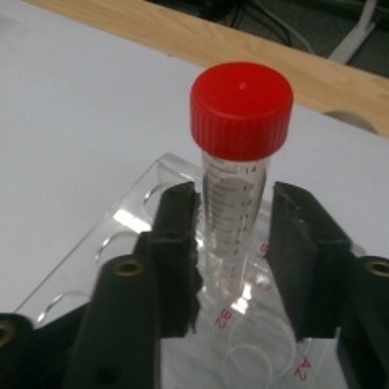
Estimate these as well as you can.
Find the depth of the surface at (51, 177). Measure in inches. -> 8.7 in
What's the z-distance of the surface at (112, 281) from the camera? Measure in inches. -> 2.5 in
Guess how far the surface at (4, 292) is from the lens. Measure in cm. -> 17.7 cm
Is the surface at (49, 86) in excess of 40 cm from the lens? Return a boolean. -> false
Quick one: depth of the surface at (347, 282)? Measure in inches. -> 2.7 in
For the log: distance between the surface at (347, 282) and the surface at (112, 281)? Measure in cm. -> 4.5 cm
